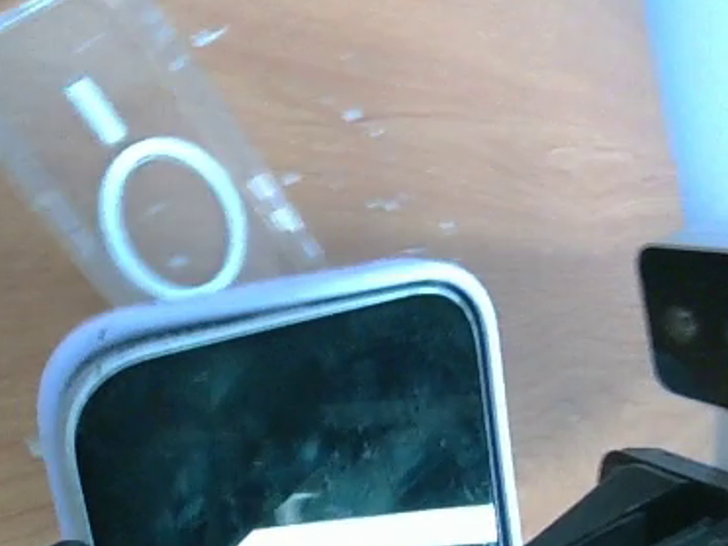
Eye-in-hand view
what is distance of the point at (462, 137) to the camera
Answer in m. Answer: about 0.413 m
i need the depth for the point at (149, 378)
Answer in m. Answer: about 0.109 m
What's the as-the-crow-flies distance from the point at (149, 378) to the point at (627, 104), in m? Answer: about 0.606 m
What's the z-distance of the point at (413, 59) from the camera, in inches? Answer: about 15.3 in
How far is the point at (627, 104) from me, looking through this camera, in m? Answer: about 0.638 m
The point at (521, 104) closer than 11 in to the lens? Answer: no
